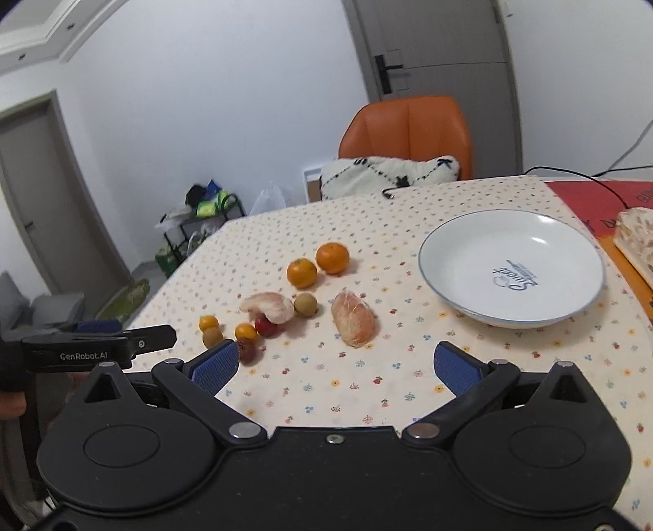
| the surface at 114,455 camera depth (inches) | 1.5 |
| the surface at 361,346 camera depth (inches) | 11.3 |
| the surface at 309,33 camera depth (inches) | 54.0 |
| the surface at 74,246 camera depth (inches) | 76.7 |
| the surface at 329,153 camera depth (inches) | 70.6 |
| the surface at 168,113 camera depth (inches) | 68.4 |
